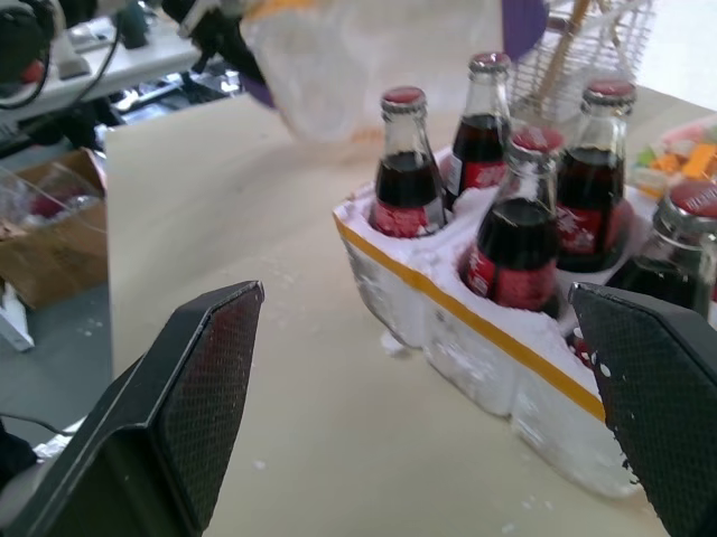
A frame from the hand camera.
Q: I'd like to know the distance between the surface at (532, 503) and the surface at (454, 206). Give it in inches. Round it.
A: ~8in.
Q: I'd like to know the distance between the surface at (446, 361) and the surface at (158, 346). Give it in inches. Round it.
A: ~10in.
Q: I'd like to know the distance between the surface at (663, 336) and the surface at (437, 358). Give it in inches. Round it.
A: ~10in.
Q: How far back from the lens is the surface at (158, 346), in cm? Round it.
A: ~7cm.
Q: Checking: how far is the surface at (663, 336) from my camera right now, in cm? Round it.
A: ~7cm.
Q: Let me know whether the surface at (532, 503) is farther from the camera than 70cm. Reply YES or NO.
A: NO.
